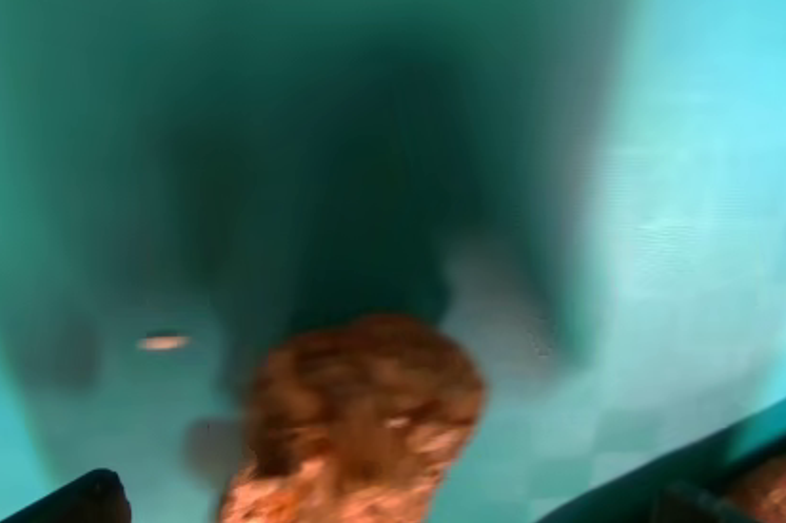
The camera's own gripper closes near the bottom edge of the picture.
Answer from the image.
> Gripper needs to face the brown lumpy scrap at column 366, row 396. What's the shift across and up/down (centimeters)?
left by 0.3 cm, up by 1.6 cm
